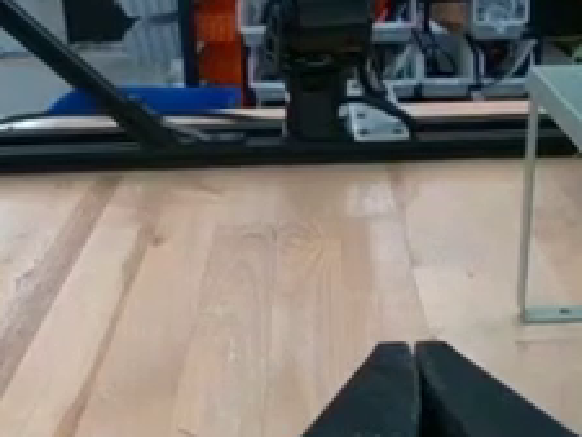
### Under 50 cm from the camera, pixel <433, 223>? Write 1 for yes and 0 for no.
0

### Of the two, pixel <534, 58> and pixel <226, 293>, which is closest to the camera?
pixel <226, 293>

### In this image, which is closer: pixel <500, 368> or pixel <497, 221>?
pixel <500, 368>

### How far does pixel <516, 71> lie from the point of view of this shot in centimeters? A rough figure will do.
243

### What distance separates pixel <182, 102> from the camera in centimeters? A rough figure will do.
262

### What distance is there between pixel <497, 221> and pixel <500, 368> in centimeters? A rough figure will do.
20

